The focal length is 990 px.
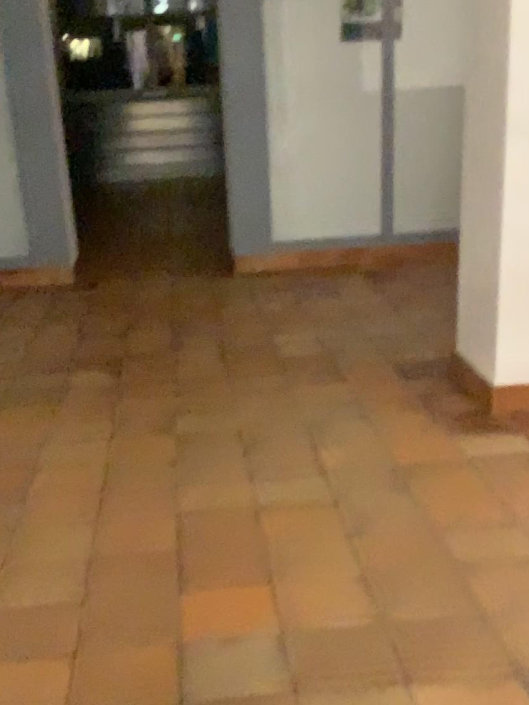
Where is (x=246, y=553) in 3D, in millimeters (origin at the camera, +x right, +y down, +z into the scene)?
(-53, 585, 2862)

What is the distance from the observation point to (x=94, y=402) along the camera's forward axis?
14.0 ft

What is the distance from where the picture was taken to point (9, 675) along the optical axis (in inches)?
90.6

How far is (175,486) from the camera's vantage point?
11.0 ft

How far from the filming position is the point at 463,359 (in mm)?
4146

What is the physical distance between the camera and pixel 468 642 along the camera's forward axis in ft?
7.77

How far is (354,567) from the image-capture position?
2758 mm

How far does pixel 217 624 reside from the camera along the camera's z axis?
2489mm

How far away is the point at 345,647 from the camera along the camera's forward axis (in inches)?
93.1

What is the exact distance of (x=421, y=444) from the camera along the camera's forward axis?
12.0ft

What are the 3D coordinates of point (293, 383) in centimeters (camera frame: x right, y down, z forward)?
(13, 14, 440)

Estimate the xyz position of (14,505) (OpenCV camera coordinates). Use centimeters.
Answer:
(-83, 51, 326)
